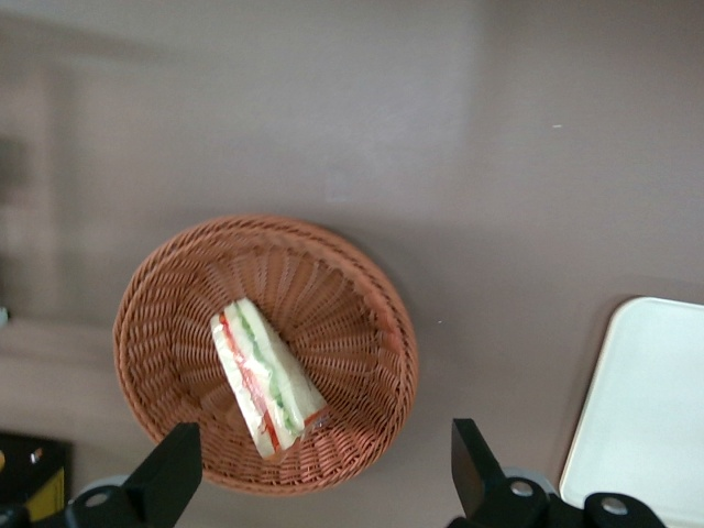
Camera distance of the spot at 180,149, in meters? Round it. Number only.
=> 0.43
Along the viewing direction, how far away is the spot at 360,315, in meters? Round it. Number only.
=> 0.44
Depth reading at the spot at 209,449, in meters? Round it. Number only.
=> 0.46
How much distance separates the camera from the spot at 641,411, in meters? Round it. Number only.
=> 0.46
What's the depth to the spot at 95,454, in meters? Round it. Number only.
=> 0.51
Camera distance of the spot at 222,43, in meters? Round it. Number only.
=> 0.40
